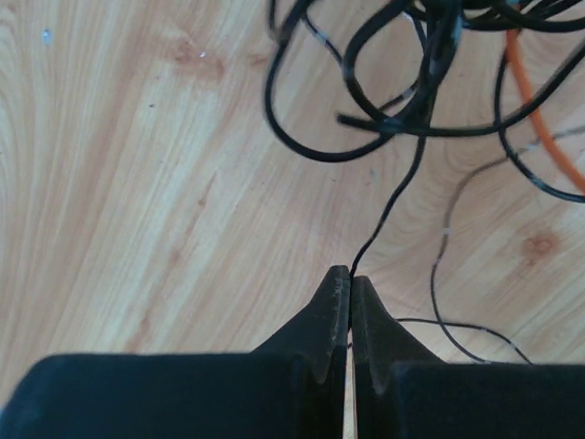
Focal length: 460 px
How far away does point (x=17, y=59) sit from the point where this was shot?
=> 24.7 centimetres
How much greater is the camera distance to point (x=41, y=100) than to point (x=449, y=320)?
=> 4.7 centimetres
Now find how far point (x=41, y=100) is from point (x=344, y=222).
=> 16.9 centimetres
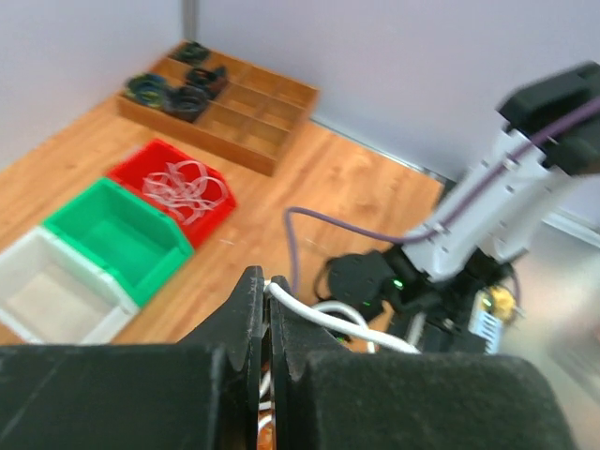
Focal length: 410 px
How far away does point (x=67, y=112) sit from the point where this was shot?
=> 75.1 centimetres
How much greater is the camera distance to point (x=274, y=107) than to point (x=509, y=143)?
=> 48.4 centimetres
Now find how far point (x=575, y=39) is from point (x=509, y=143).
=> 45.8 centimetres
